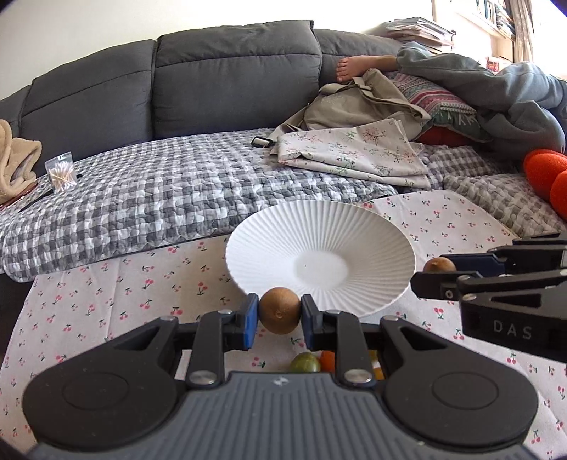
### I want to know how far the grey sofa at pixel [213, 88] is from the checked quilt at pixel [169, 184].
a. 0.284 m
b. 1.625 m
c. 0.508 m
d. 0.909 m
c. 0.508 m

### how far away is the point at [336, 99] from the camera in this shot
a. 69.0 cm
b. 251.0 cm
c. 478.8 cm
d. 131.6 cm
a. 69.0 cm

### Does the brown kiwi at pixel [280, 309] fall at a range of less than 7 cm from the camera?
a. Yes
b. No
b. No

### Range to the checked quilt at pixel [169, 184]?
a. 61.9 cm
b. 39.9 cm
b. 39.9 cm

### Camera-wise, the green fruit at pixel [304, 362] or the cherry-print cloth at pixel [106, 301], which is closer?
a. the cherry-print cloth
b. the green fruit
b. the green fruit

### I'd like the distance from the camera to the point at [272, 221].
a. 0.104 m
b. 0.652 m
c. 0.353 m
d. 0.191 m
c. 0.353 m

